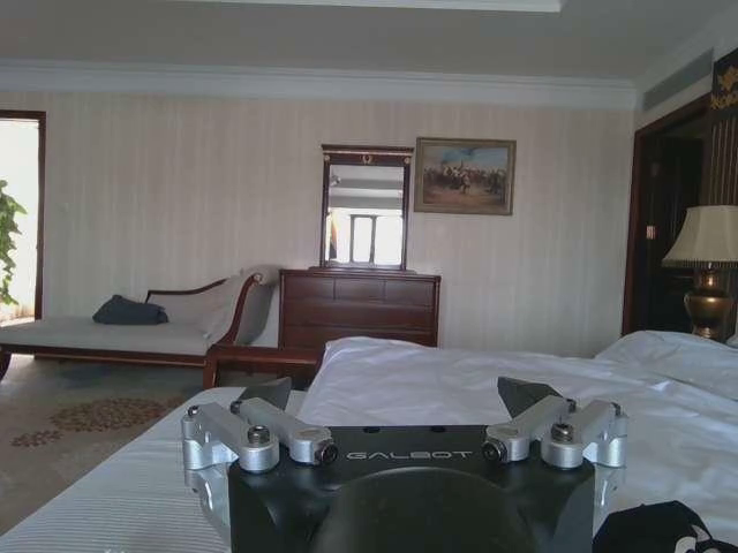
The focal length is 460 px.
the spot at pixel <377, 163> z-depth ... 3.67m
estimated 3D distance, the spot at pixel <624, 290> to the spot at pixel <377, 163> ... 2.27m
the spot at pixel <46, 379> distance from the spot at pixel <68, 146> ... 1.93m
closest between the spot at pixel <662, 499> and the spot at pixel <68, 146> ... The spot at pixel <662, 499>
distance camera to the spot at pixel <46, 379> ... 3.26m
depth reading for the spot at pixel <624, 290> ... 3.70m
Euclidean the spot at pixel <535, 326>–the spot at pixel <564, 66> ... 2.04m
